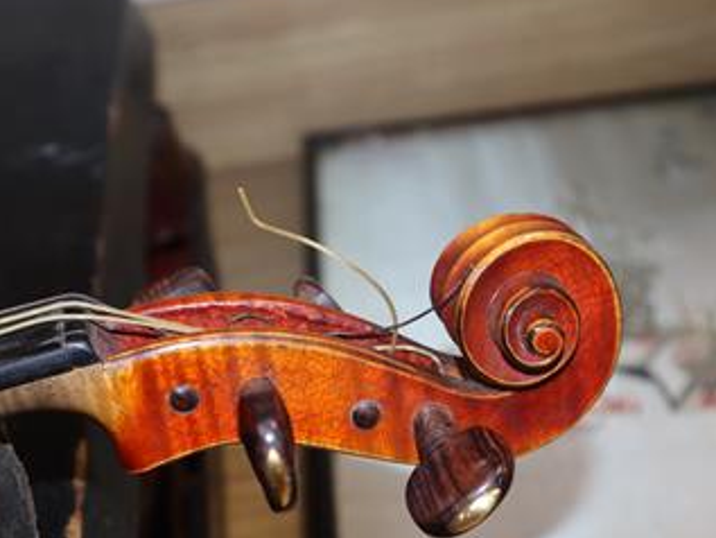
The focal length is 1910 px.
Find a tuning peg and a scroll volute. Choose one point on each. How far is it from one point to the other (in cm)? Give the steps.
Tuning peg: pixel (267, 441), depth ≈ 38.8 cm
Scroll volute: pixel (380, 378), depth ≈ 41.3 cm
Gap across the image ≈ 2.7 cm
Depth gap = 41.3 - 38.8 = 2.5 cm
Distance = sqrt(gap across the image^2 + depth gap^2) = sqrt(2.7^2 + 2.5^2) = 3.7 cm
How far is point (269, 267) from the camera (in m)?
0.701
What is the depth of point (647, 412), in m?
0.628
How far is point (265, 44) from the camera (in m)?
0.772
